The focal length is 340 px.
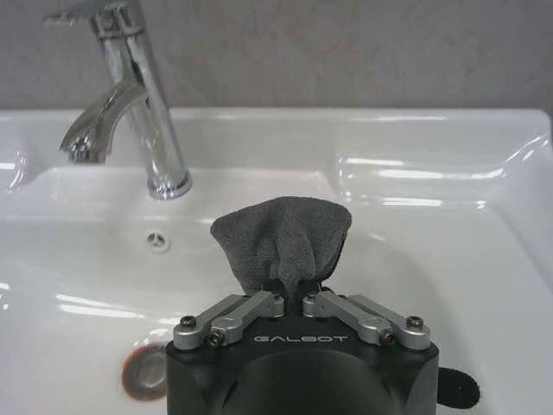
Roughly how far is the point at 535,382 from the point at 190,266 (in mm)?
305

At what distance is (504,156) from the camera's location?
362 millimetres

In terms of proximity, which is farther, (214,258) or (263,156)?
(263,156)

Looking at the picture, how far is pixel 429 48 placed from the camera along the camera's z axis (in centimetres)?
33.8

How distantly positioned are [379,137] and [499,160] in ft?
0.429

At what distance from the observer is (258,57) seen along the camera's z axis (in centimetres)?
35.6

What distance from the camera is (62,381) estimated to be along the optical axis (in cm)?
35.9

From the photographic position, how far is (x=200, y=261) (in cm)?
36.2

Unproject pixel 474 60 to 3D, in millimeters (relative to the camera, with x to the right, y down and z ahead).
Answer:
(207, -153, 343)

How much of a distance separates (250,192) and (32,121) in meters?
0.281

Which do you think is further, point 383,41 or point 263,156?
point 263,156

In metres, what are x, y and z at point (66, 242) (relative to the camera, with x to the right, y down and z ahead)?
(-0.228, 0.036, 0.372)

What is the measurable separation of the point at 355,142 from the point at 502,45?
16.8 centimetres

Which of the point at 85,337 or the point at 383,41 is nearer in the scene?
the point at 383,41

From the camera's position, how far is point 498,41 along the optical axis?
1.085ft

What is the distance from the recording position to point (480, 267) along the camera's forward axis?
29.8cm

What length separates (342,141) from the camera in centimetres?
37.8
